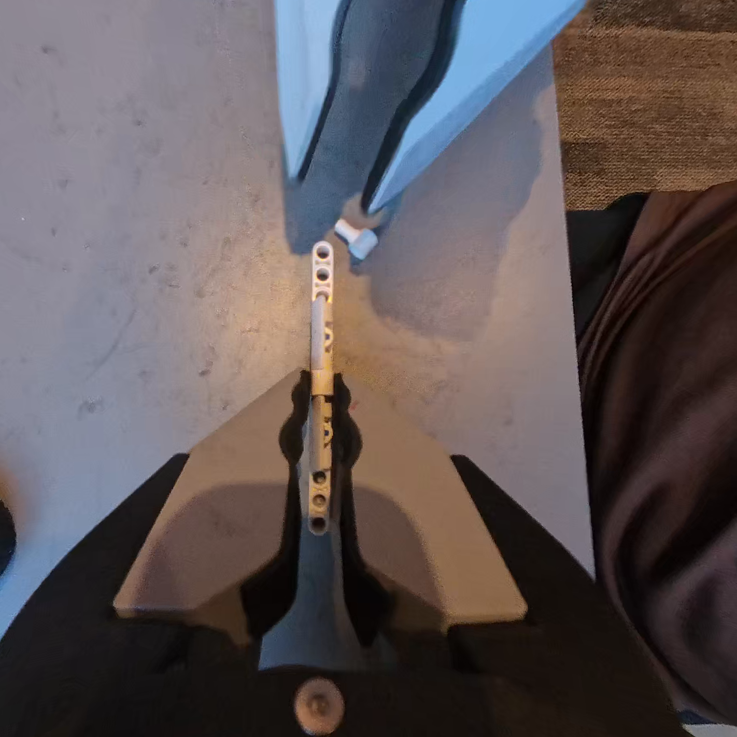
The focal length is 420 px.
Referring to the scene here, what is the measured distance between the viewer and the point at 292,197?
0.163 m

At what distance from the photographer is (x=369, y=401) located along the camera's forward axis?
0.374 ft

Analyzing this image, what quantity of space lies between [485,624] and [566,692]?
0.039 ft

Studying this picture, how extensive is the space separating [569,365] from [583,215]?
0.181 meters

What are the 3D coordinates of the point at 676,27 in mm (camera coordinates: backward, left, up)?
(-1119, -674, 746)

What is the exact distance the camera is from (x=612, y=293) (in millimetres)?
283

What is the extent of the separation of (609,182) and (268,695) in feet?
3.946

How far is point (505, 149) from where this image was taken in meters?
0.184

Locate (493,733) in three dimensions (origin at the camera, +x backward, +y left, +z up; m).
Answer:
(-0.045, -0.014, -0.042)

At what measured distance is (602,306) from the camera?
280 millimetres

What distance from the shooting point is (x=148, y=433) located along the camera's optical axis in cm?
13.9

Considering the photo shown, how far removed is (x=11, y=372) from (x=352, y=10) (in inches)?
7.27

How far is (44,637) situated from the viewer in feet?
0.168

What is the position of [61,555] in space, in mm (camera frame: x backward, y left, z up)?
(-126, 106, -65)

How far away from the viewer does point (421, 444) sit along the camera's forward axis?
99 mm

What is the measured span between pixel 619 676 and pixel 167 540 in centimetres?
7.2

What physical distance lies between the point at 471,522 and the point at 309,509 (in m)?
0.083

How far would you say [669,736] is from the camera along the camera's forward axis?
0.050 m
